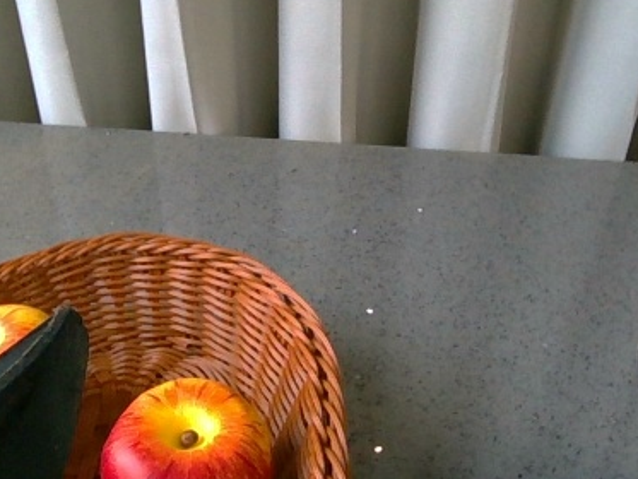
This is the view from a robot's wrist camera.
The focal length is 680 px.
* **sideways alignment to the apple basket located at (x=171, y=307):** Left by 8.3 cm.
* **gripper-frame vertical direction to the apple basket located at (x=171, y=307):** Down.
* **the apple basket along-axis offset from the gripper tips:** 24.4 cm.
